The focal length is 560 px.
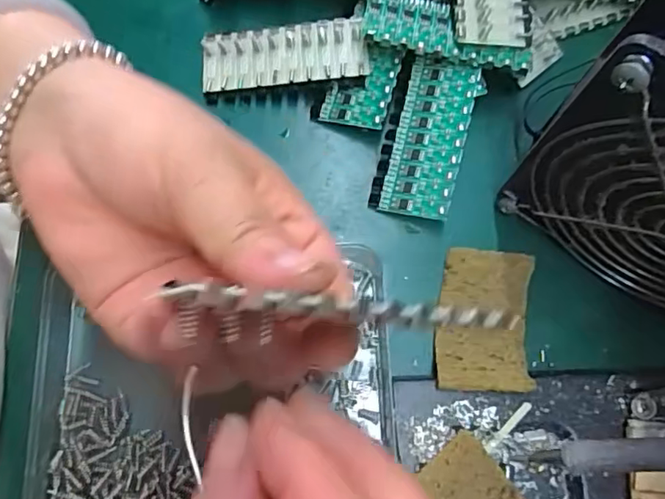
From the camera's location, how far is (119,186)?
0.16m

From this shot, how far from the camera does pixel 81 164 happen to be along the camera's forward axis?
0.528ft

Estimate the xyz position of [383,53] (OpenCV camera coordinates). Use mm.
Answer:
(24, -92, 264)

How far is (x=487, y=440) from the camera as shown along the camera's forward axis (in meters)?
0.22

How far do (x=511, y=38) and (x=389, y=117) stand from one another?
63 millimetres

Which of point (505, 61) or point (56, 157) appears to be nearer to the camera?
point (56, 157)

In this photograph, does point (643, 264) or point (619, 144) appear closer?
point (619, 144)

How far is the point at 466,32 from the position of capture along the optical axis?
248mm

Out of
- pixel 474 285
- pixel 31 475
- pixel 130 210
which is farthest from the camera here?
pixel 474 285

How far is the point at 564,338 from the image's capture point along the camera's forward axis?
0.25 m

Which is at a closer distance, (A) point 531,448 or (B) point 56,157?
(B) point 56,157

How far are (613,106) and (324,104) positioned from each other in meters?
0.14

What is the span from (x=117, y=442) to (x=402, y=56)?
20.7 centimetres

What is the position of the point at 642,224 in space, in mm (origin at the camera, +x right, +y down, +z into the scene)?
(111, -9, 201)

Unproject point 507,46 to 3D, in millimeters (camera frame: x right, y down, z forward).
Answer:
(78, -91, 251)

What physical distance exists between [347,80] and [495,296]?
120mm

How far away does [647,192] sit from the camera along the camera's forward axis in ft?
0.61

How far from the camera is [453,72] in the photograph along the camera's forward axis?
25.7cm

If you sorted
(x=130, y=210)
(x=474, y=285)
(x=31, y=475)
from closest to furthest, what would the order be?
1. (x=130, y=210)
2. (x=31, y=475)
3. (x=474, y=285)

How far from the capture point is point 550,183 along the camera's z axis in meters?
0.22

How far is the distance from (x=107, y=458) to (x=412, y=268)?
0.480 feet

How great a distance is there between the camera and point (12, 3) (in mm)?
193

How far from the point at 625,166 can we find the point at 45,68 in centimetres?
18.7
